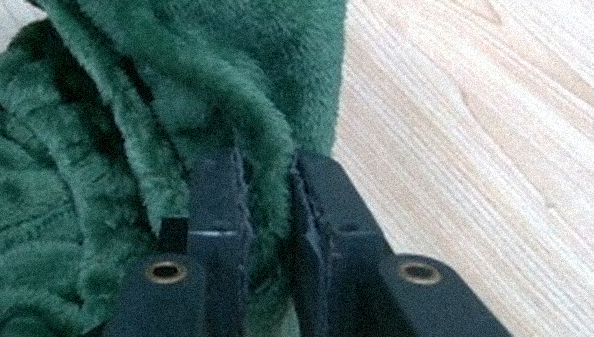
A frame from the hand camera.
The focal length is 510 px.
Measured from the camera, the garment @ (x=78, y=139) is six inches away.
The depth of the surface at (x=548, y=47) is ten inches.
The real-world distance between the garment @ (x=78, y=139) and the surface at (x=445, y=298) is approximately five inches.
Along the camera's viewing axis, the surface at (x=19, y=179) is six inches out.
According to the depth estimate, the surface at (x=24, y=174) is six inches from the camera.
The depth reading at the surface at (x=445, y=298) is three inches.
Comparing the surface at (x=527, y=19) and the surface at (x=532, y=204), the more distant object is the surface at (x=527, y=19).
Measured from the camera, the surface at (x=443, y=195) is eight inches away.
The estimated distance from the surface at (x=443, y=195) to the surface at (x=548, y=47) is four inches.
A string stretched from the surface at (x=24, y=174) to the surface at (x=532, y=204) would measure seven inches.
